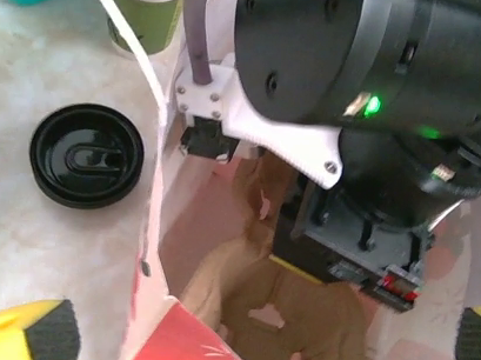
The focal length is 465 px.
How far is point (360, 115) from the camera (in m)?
0.108
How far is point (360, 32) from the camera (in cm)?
9.1
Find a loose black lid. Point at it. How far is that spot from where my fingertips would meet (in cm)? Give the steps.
Where the fingertips would meet: pixel (268, 326), depth ≈ 9.4 cm
Loose black lid: pixel (86, 154), depth ≈ 39.5 cm
Forward = object depth − fingertip depth = 39.5 − 9.4 = 30.1 cm
Right of the fingertips ≈ -15.3 cm
Down from the fingertips ≈ -3.7 cm
Total distance = √(forward² + right² + down²) = √(30.1² + (-15.3)² + (-3.7)²) = 34.0 cm
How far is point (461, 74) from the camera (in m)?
0.108
